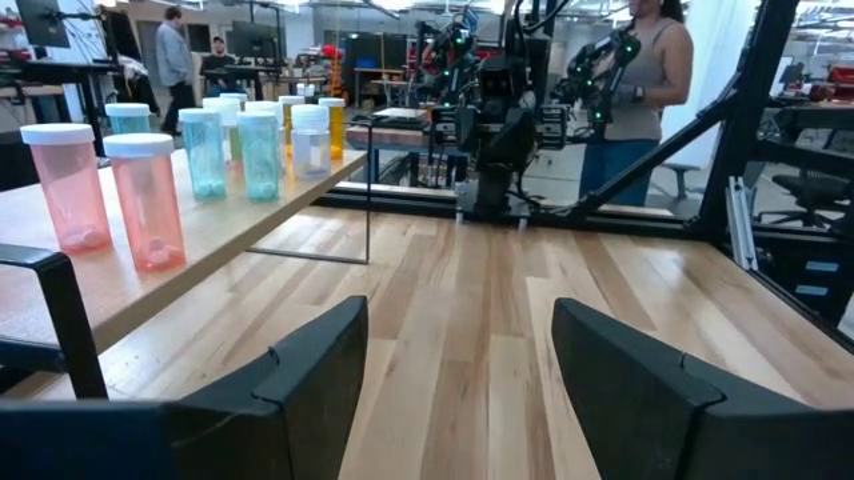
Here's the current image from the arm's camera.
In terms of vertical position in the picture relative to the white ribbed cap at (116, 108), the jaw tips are further down.
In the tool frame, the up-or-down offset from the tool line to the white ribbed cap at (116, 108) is 1.7 inches up.
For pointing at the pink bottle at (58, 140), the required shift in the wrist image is up.
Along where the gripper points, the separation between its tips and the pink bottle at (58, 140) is 4.3 inches.
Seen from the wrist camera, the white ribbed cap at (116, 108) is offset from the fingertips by 9.2 inches left.
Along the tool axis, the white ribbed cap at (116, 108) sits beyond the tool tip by 8.7 inches.
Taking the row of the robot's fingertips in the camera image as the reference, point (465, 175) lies above it.
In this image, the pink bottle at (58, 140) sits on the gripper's left.
